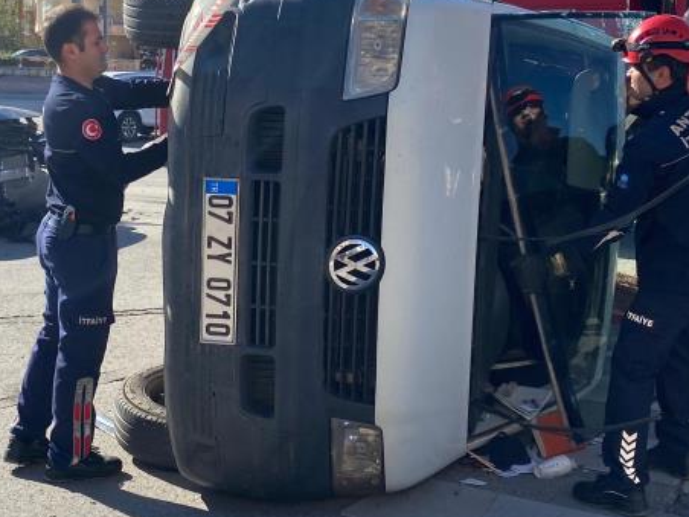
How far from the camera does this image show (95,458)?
4.70 meters

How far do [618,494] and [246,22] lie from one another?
228 cm

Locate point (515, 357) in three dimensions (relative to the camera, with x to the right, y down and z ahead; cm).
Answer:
(68, 39, 480)

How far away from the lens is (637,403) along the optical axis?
4.57m

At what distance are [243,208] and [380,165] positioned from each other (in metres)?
0.49

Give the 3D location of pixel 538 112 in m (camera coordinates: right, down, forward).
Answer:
(0.80, -0.61, 4.86)

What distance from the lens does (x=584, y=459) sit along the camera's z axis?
5244 mm

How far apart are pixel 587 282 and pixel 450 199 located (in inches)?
52.4

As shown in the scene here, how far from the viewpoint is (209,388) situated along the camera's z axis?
4117 mm

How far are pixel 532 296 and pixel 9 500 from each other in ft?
6.99

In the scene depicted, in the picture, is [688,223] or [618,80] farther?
[618,80]

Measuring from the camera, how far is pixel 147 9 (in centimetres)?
787

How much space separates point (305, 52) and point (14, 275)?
5592 millimetres

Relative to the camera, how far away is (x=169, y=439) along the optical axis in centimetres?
456

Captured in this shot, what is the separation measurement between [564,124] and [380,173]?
55.0 inches

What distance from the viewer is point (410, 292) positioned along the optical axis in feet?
13.2

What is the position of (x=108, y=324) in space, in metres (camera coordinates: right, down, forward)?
(-0.94, 0.26, 4.60)

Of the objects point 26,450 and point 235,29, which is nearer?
point 235,29

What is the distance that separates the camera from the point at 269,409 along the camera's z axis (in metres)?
4.12

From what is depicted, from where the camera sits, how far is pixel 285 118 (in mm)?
3883
